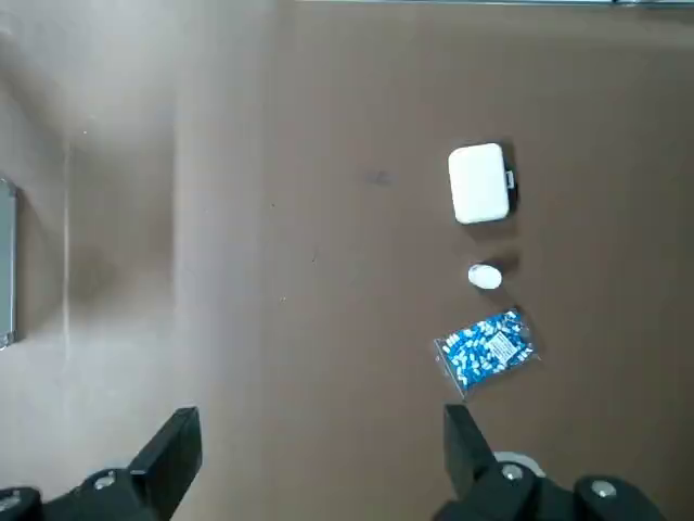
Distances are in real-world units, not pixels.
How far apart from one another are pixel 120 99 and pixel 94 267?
0.25 metres

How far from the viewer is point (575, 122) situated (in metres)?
0.62

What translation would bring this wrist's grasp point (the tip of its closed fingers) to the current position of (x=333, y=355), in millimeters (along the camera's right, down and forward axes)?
(-14, 87, 485)

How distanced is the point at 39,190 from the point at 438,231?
60.1cm

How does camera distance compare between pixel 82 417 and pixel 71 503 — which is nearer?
pixel 71 503

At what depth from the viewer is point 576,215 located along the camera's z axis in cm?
63.3

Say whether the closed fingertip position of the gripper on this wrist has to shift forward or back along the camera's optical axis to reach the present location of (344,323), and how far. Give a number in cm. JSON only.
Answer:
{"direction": "forward", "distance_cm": 48.3}

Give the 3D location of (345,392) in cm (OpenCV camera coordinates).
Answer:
(-0.5, 19.9, 64.4)

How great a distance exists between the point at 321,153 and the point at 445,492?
21.93 inches

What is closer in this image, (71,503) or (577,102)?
(71,503)

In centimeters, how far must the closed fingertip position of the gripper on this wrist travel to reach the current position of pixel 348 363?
49.6

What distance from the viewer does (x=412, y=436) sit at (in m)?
0.65

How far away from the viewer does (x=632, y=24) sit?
0.62 meters

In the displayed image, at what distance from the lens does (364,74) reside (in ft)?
2.03

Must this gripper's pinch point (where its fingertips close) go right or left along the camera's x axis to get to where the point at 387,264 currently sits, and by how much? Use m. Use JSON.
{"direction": "right", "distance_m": 0.068}

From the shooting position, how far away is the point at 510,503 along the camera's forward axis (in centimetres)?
8.5

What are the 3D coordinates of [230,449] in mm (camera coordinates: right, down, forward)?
(-183, 290, 647)

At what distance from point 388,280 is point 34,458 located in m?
0.61

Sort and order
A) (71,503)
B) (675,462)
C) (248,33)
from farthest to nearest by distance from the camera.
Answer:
(675,462)
(248,33)
(71,503)

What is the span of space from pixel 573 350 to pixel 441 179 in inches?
13.07

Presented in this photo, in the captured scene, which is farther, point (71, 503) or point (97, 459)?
point (97, 459)

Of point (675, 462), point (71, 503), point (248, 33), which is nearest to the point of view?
point (71, 503)

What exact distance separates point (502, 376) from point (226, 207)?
0.49 m

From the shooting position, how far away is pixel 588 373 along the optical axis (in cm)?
64.7

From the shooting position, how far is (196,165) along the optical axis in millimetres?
622

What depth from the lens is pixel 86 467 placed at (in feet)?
2.12

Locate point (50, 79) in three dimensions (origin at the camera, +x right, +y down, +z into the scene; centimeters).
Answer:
(-43.9, -26.9, 61.4)
